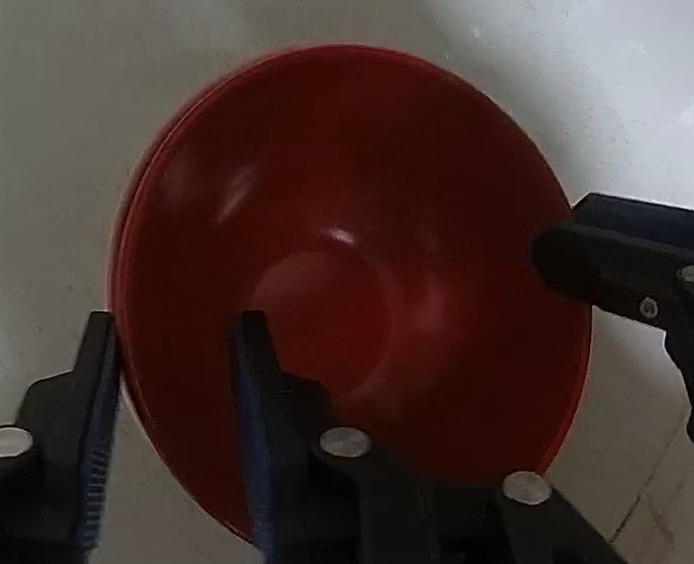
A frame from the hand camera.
ok so pixel (65, 442) and pixel (355, 396), which one is further away from the camera in this shot
pixel (355, 396)

Estimate the camera's range to pixel (423, 284). (in centimeters) Digits only.
16.9

Estimate how far from the lens pixel (210, 11) is. (in centimeters) Digits only.
21.2

What depth does the camera see pixel (239, 192) at, in centimeters? Digits only.
14.5

Work out how far pixel (333, 117) is from the camera's viewpoint. (in centimeters) Digits only.
14.6

How far does the camera sit from pixel (249, 128), in centimeters? Digits only.
13.5

Measure the straight-line distance from pixel (423, 284) to pixel (210, 11). (in centimeters) Digits only.
13.4

